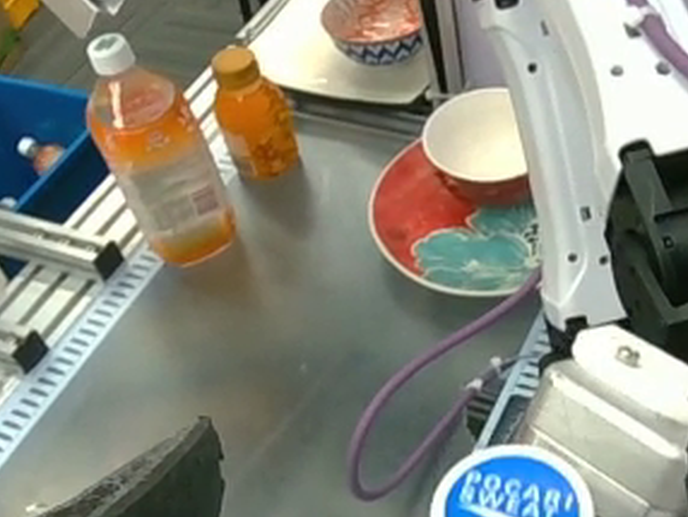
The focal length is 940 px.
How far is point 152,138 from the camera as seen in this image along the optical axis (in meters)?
0.761

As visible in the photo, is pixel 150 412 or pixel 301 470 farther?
pixel 150 412

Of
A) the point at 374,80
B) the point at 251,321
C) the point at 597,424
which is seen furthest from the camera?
the point at 374,80

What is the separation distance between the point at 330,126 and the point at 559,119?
466 millimetres

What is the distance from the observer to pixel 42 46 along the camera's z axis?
278.2cm

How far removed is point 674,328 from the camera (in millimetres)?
318

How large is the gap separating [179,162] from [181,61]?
1.875 meters

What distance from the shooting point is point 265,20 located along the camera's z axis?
43.41 inches

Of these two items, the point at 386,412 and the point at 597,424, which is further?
the point at 386,412

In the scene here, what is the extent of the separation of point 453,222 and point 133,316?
285 millimetres

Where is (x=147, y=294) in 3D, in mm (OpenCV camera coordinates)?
(-168, 33, 845)

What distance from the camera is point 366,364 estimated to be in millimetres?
743

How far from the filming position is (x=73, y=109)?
1703 millimetres

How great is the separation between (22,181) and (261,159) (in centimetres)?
110.6

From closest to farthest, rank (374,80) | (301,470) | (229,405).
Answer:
(301,470)
(229,405)
(374,80)

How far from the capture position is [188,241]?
83.4cm

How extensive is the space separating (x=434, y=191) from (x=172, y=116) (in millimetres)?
229

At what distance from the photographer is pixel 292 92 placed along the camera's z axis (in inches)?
38.63

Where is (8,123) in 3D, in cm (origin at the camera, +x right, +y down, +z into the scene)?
(-60.5, -24.2, 182.4)

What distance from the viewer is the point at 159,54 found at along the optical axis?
103.35 inches

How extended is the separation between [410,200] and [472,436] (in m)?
0.240

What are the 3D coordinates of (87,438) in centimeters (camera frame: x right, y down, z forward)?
(-19.6, 14.1, 75.0)
